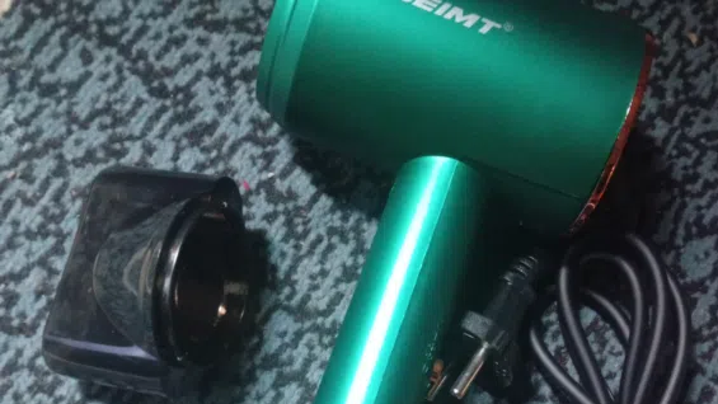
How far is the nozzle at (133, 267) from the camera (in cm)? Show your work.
Edges: (148, 169), (148, 394)
Physical span ≈ 7.8 cm
Apparent span = 394 − 169 = 225 px
Focal length ≈ 840 px
Depth = focal length × physical span ÷ apparent span = 840 × 7.8 ÷ 225 = 29.1 cm
